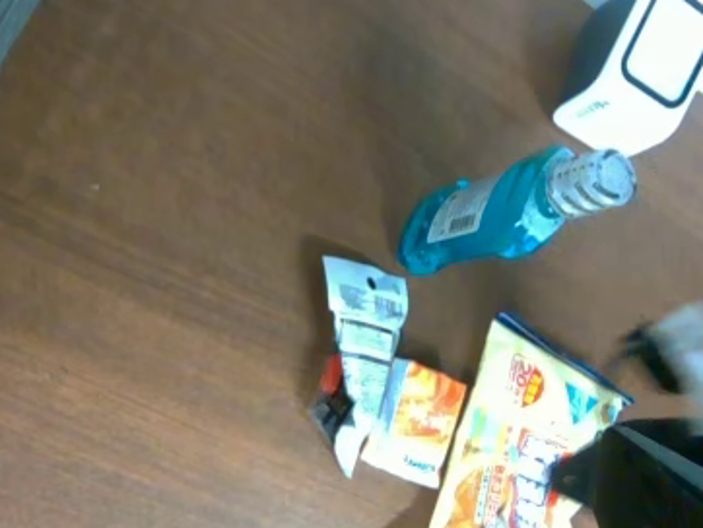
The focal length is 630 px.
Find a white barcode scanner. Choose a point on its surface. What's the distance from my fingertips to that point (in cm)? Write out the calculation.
Where the fingertips would meet: pixel (280, 466), depth ≈ 9.5 cm
White barcode scanner: pixel (645, 39), depth ≈ 49.6 cm
Ahead = object depth − fingertip depth = 49.6 − 9.5 = 40.1 cm
Right of the fingertips ≈ 28.5 cm
Down from the fingertips ≈ -19.5 cm
Total distance = √(ahead² + right² + down²) = √(40.1² + 28.5² + (-19.5)²) = 52.9 cm
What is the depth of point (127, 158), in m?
0.405
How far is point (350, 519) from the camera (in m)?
0.428
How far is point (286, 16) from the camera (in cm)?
46.4
